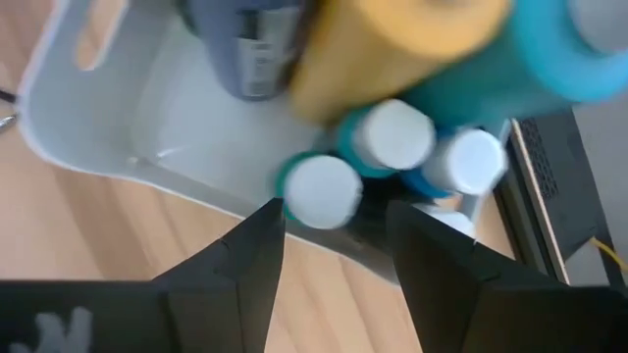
Horizontal alignment with the blue-filled white-capped bottle @ <387, 132> requires moving which way, left or right?
Right.
lateral delta fingertips to the white cap @ <324, 182>
6mm to the left.
left or right to line up w/ the teal bottle @ <542, 70>?
Right.
tcp to the white cap @ <324, 182> along the approach axis, how far
9mm.
How far ahead of the fingertips, along the approach axis, is the blue-filled white-capped bottle @ <387, 132>?
23mm.
